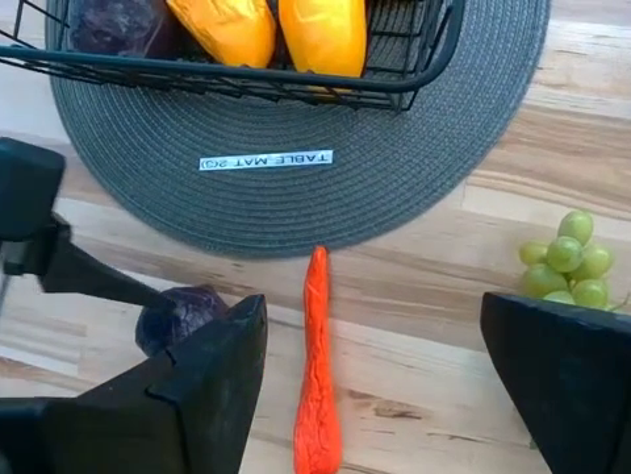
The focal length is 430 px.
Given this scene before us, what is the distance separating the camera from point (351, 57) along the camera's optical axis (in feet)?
0.782

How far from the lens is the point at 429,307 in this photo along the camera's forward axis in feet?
0.921

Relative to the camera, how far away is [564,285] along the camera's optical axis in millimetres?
217

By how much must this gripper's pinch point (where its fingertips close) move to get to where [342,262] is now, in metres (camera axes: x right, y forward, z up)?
(0.003, 0.186, 0.001)

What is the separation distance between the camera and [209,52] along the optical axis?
276mm

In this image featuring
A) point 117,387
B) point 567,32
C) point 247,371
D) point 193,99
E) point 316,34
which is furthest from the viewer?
point 193,99

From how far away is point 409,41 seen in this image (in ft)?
0.947

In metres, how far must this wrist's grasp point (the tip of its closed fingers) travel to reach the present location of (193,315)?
0.178

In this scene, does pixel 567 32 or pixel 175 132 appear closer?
pixel 567 32

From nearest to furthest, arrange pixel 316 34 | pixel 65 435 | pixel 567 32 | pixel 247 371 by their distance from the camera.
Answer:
pixel 65 435 → pixel 247 371 → pixel 316 34 → pixel 567 32

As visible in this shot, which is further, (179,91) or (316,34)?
(179,91)

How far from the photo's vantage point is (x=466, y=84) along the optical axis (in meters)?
0.281

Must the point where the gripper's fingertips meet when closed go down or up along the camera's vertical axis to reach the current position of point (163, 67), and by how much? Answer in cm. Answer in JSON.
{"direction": "up", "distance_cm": 10.2}

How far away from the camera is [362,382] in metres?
0.287

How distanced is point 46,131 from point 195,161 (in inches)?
5.24

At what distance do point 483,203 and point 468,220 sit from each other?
0.015 m

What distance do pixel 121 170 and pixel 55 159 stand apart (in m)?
0.140

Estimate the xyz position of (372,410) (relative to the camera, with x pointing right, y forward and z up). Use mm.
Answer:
(39, 284, -117)

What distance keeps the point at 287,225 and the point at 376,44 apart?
142mm

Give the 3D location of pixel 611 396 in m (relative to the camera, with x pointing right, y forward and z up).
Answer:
(0.044, 0.060, -0.023)

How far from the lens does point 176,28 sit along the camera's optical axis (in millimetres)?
287

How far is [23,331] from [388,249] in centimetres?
29.4

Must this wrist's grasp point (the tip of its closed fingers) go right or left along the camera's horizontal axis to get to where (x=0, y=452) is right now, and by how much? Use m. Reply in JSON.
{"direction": "left", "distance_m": 0.042}

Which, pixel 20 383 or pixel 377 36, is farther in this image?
pixel 20 383

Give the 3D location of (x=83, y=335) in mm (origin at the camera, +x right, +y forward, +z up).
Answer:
(-177, 332, -75)

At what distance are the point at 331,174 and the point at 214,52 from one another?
10.9 cm

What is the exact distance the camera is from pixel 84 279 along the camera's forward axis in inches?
9.15
